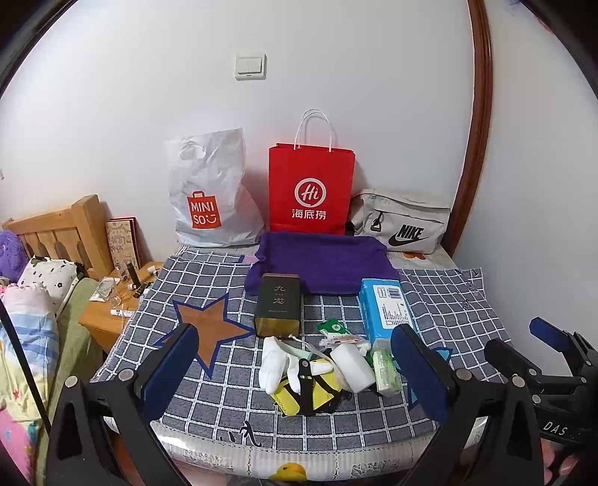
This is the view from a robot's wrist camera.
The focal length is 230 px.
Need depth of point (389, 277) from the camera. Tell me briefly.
Seen from the camera, point (389, 277) lies at a depth of 53.3 centimetres.
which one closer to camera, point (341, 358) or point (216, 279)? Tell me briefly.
Depth-wise, of point (341, 358) and point (216, 279), the nearer is point (341, 358).
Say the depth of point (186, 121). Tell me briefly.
Point (186, 121) appears at a camera distance of 56.3 centimetres.
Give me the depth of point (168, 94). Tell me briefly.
The camera is separated from point (168, 94) by 50.0 centimetres.
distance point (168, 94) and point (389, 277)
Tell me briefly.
Point (168, 94) and point (389, 277) are 85.3 centimetres apart.
